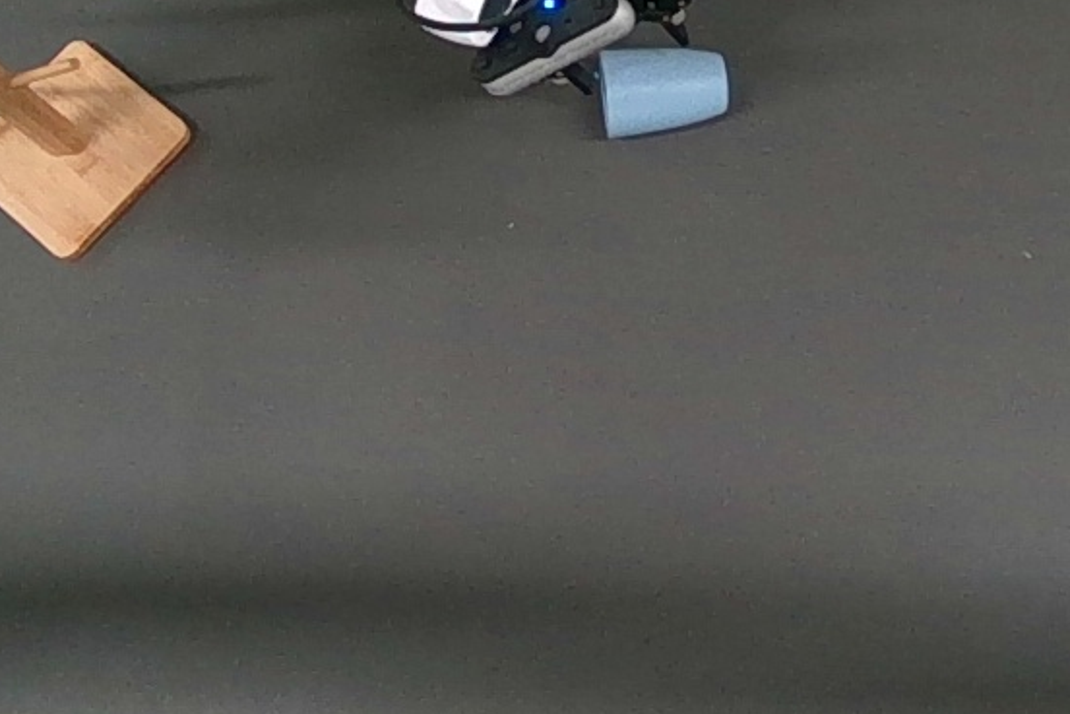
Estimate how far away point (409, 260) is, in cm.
110.1
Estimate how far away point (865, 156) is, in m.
1.12
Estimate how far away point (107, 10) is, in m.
1.20
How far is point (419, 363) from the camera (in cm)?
106.8
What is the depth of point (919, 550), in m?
1.00
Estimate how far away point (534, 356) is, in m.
1.07
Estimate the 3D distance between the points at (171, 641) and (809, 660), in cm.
49.9
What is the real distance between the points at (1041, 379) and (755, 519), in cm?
26.2
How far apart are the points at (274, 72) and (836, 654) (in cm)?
70.5
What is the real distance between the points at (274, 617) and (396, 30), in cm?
52.0
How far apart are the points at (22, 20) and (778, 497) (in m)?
0.83
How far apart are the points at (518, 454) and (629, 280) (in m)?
0.17
